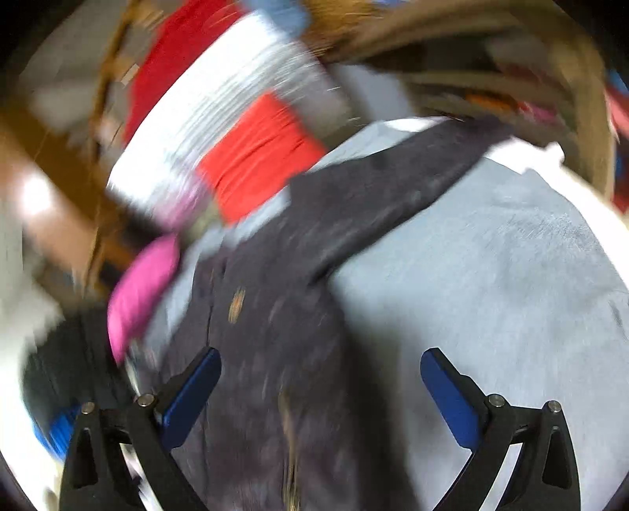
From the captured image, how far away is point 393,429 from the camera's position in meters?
0.16

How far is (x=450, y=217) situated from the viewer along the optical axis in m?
0.23

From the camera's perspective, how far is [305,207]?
30.9 centimetres

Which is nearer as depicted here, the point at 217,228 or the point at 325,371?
the point at 325,371

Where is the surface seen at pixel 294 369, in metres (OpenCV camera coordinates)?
(-0.025, 0.094, 0.233)

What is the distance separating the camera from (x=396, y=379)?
18.3 centimetres

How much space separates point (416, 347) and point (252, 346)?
208mm

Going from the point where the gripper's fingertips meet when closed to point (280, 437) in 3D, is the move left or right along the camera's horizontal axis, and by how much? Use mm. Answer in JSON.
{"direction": "left", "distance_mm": 38}

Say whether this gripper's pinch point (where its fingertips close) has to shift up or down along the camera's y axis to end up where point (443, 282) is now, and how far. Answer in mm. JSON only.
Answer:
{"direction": "up", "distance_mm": 32}

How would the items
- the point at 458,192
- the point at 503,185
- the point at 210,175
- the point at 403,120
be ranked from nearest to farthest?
the point at 503,185, the point at 458,192, the point at 403,120, the point at 210,175

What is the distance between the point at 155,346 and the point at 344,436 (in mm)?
791

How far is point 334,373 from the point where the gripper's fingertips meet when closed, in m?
0.08

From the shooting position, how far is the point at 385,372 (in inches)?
7.60

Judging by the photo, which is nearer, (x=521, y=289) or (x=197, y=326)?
(x=521, y=289)

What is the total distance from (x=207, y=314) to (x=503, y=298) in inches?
19.35

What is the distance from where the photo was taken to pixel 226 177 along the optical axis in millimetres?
758

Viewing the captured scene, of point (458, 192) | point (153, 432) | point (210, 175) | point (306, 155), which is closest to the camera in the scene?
point (153, 432)

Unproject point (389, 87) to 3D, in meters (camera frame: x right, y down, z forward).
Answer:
(0.280, -0.751, 0.707)

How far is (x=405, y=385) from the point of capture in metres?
0.18

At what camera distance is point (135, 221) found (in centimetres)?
91.2

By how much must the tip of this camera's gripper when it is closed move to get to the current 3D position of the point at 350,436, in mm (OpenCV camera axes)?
(24, 90, 31)

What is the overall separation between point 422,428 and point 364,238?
0.682ft

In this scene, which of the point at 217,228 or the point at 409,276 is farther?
the point at 217,228

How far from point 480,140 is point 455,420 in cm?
35.0

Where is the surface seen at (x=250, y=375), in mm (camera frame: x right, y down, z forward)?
(-85, 122, 274)

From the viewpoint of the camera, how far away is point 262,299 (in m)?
0.34

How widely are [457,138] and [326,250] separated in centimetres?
24.6
